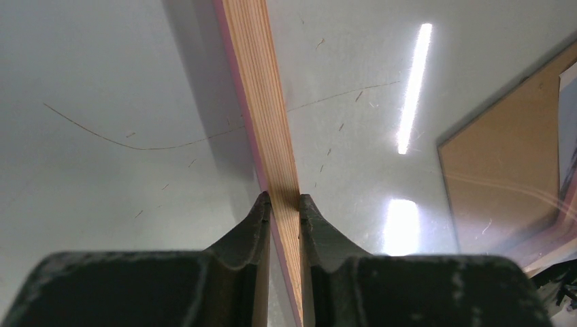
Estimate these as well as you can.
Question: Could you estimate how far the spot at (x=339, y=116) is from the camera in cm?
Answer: Looking through the camera, the spot at (x=339, y=116) is about 16.1 cm away.

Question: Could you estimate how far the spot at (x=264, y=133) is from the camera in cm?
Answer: Looking through the camera, the spot at (x=264, y=133) is about 12.4 cm away.

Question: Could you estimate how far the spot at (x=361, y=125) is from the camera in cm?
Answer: Looking through the camera, the spot at (x=361, y=125) is about 17.0 cm away.

